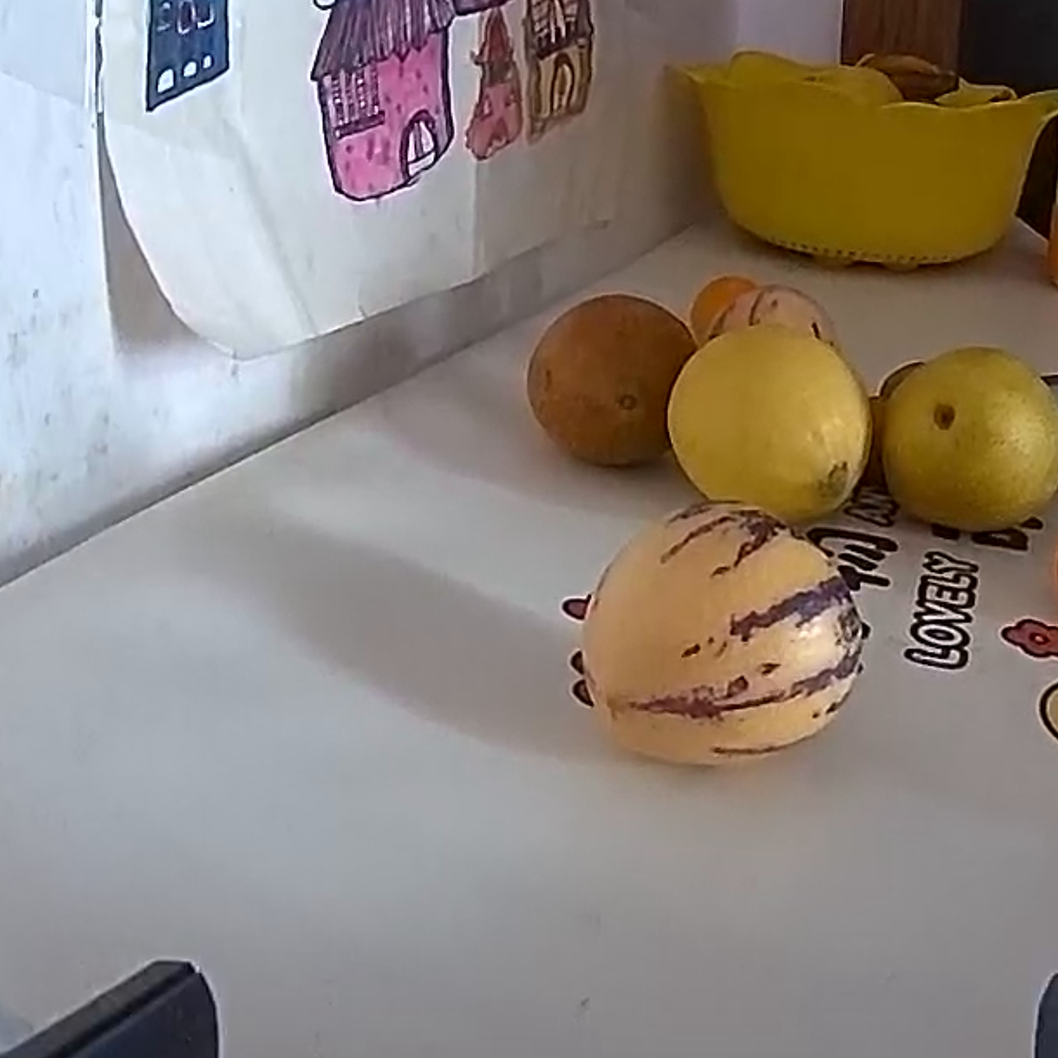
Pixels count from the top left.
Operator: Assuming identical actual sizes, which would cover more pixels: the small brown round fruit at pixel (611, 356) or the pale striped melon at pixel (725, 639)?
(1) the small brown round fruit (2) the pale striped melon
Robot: 2
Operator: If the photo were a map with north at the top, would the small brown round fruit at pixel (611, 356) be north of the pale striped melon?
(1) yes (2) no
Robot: 1
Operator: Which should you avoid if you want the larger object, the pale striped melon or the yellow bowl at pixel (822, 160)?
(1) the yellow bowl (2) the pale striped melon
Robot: 2
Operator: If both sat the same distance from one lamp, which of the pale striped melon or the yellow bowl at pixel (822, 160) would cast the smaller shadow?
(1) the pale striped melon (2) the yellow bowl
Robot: 1
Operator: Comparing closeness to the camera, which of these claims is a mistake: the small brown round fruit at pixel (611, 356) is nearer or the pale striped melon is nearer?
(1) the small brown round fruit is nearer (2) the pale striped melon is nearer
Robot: 1
